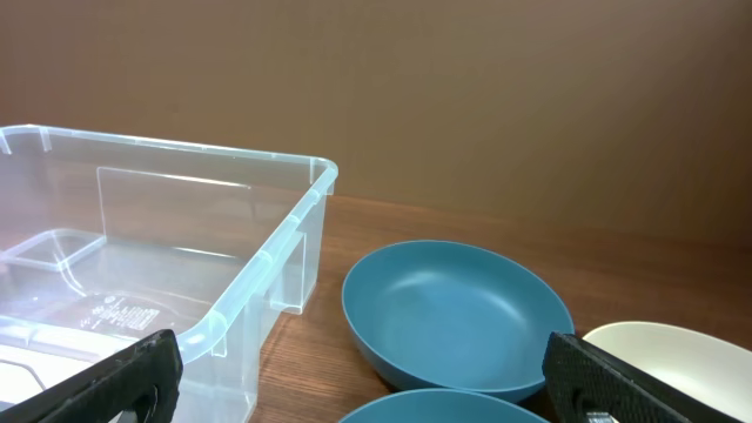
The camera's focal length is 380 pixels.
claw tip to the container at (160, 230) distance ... 17.6 inches
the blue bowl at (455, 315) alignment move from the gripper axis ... right 3.3 inches / down 7.5 inches
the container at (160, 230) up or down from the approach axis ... down
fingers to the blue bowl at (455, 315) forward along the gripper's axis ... 9.5 inches
